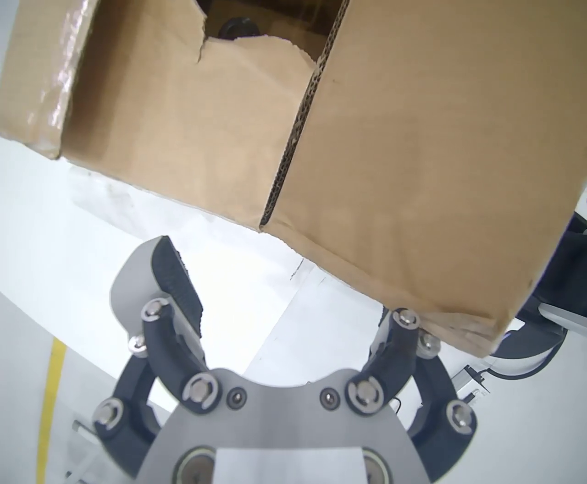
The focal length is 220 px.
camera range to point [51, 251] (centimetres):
35.3
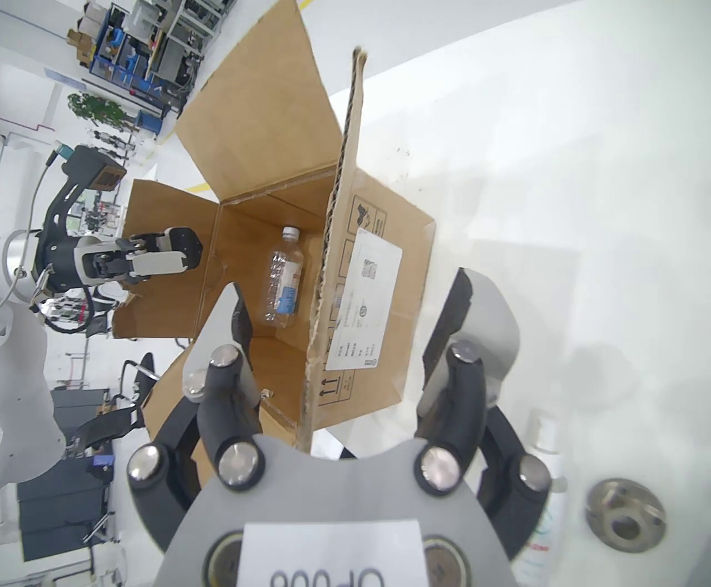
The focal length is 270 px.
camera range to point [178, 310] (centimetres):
41.8
